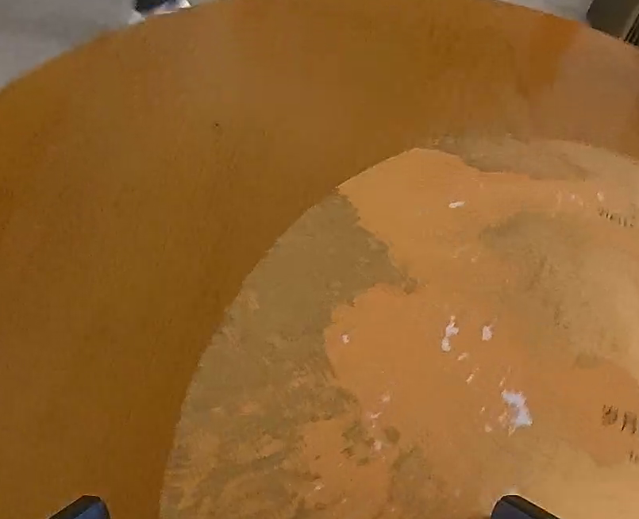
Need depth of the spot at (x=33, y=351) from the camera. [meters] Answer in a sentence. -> Measured from the camera, the spot at (x=33, y=351) is 0.220 meters away.
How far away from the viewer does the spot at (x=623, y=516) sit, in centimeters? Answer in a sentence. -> The distance between the lens and the spot at (x=623, y=516) is 16.4 centimeters.
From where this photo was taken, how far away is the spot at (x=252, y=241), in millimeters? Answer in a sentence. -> Looking through the camera, the spot at (x=252, y=241) is about 273 millimeters away.
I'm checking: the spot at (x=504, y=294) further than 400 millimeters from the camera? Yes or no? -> no
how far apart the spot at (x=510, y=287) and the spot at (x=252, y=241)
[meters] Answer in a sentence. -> Taking depth into account, the spot at (x=510, y=287) and the spot at (x=252, y=241) are 0.119 meters apart.
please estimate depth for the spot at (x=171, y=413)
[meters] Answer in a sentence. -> The distance between the lens and the spot at (x=171, y=413) is 0.216 meters.
